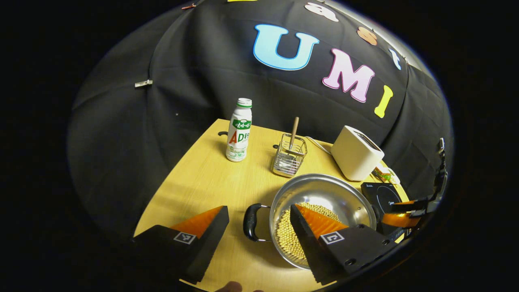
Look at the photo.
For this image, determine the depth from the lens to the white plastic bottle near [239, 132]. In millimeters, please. 319 mm
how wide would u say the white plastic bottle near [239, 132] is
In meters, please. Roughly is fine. 0.05 m
